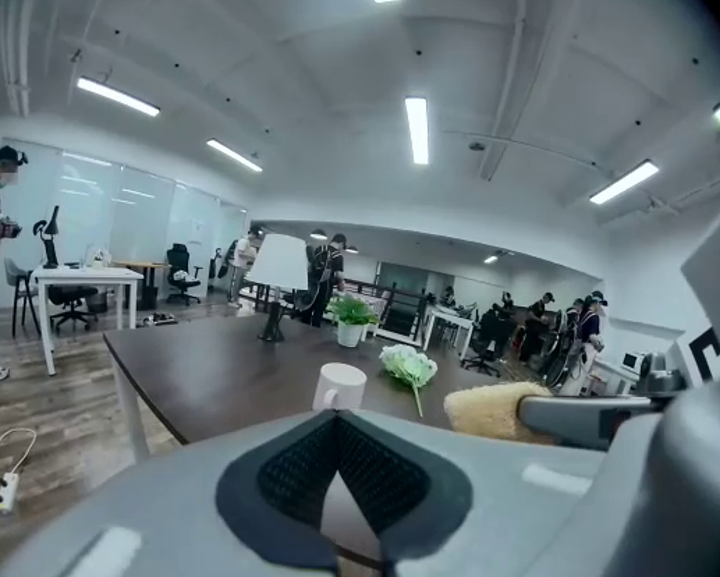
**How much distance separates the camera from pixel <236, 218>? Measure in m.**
4.43m, roughly.

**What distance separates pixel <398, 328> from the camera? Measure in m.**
Maybe 4.28m.

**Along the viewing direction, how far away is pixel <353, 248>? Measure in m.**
Estimated at 4.93m.

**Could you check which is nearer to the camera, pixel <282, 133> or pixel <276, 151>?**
Pixel <282, 133> is nearer.

